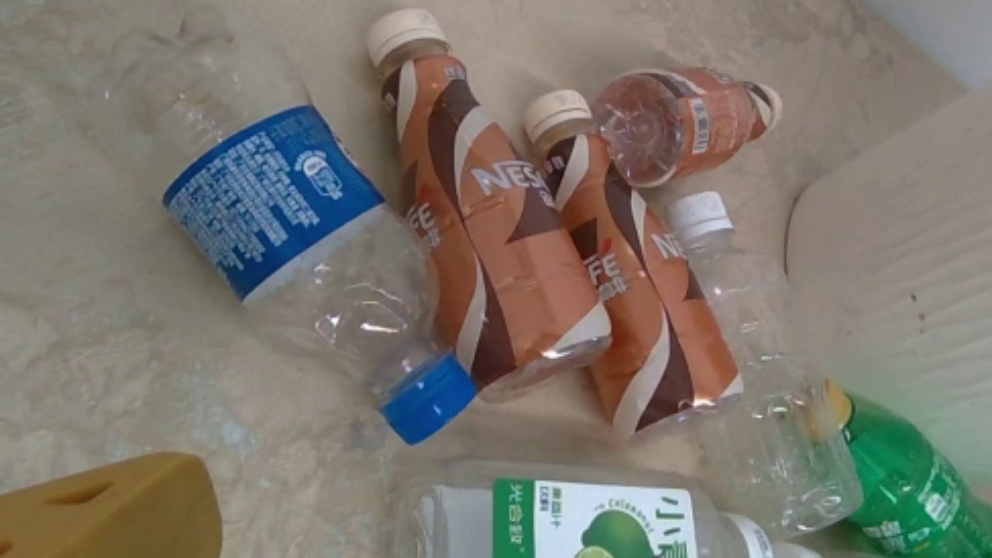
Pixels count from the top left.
<question>Would a hand coming straight in from the right edge of the frame pass the white cap at pixel column 398, row 27's horizontal position before reaching the blue-labelled bottle at pixel column 212, row 115's? Return JSON.</question>
<answer>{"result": "yes"}</answer>
<question>To push the blue-labelled bottle at pixel column 212, row 115 off the nearer of the photo's left and right edges, which side of it do I poke, left or right? Return JSON.</question>
<answer>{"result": "right"}</answer>
<question>Of the right or left border of the picture, which does the green bottle at pixel column 919, row 516 sit away from? Return JSON.</question>
<answer>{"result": "left"}</answer>
<question>Would the blue-labelled bottle at pixel column 212, row 115 need a longer hook than the green bottle at pixel column 919, row 516 to pull it in to the camera? Return JSON.</question>
<answer>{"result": "no"}</answer>
<question>If the camera were pointing due north, would the white cap at pixel column 398, row 27 be west or east of the green bottle at pixel column 919, row 516? Return JSON.</question>
<answer>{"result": "west"}</answer>
